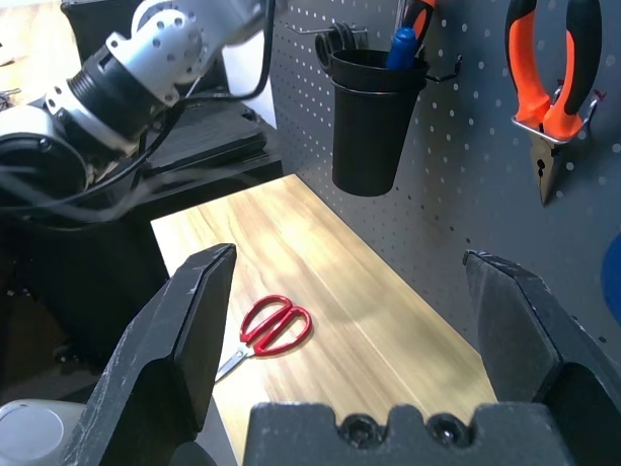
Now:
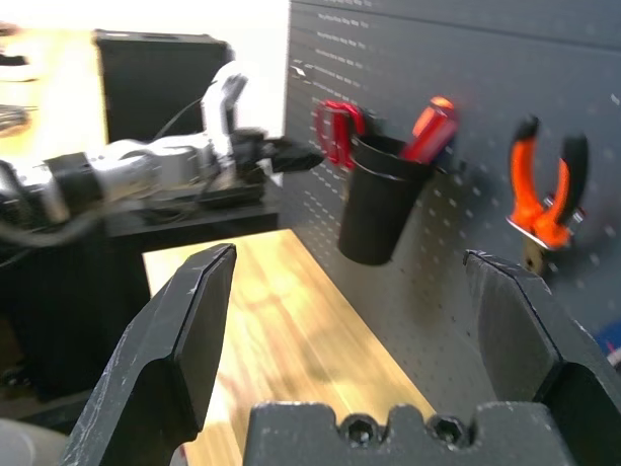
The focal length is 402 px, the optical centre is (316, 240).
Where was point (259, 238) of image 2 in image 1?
[265, 189]
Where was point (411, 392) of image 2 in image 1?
[435, 321]
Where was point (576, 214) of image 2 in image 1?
[591, 97]
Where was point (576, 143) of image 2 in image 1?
[582, 6]
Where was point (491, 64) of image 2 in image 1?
out of view
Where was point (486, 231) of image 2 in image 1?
[491, 137]
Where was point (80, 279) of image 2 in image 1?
[98, 256]
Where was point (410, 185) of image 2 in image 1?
[399, 99]
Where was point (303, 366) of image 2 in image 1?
[323, 311]
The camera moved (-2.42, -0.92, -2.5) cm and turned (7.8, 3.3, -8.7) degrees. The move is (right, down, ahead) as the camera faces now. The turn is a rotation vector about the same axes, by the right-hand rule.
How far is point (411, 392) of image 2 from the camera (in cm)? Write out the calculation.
In image 1: (435, 321)
Lens distortion: small
With the camera's turn undone = (435, 321) rotated by (-7.8, -3.3, 8.7) degrees = (396, 394)
Disparity in x = 396 - 411 = -15 px
Pixels from centre = 396 - 316 = 80 px
Depth = (focal length * move right - pixels from centre * move ahead) / disparity = (402 * (-2.42) - 80 * (-2.5)) / (-15) = (-972.84 - (-200)) / (-15) = -772.84 / (-15) = 51.5 cm
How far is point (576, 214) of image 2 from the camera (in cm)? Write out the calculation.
In image 1: (591, 97)
Lens distortion: small
With the camera's turn undone = (591, 97) rotated by (-7.8, -3.3, 8.7) degrees = (564, 198)
Disparity in y = 198 - 214 = -16 px
Pixels from centre = 198 - 240 = -42 px
Depth = (focal length * move down - pixels from centre * move ahead) / disparity = (402 * (-0.92) - (-42) * (-2.5)) / (-16) = (-369.84 - 105) / (-16) = -474.84 / (-16) = 29.7 cm
